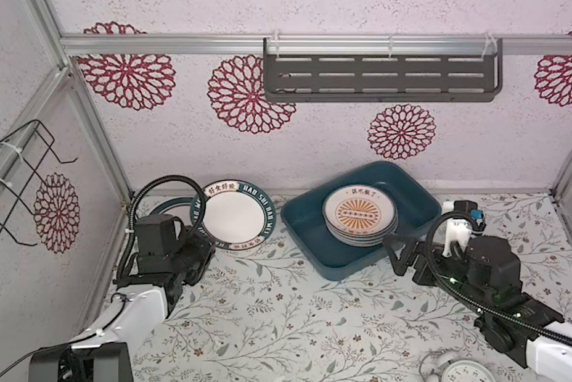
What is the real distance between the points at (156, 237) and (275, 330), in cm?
37.4
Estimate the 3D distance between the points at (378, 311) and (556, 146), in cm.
65.0
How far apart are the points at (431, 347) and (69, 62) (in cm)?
96.2
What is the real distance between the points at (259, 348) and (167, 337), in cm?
19.7
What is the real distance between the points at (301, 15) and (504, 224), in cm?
70.7
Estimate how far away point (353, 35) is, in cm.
95.0
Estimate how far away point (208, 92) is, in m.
1.057
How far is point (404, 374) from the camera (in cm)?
91.9
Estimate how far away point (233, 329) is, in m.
0.987
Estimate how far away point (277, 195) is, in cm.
124.0
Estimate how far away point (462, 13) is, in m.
0.925
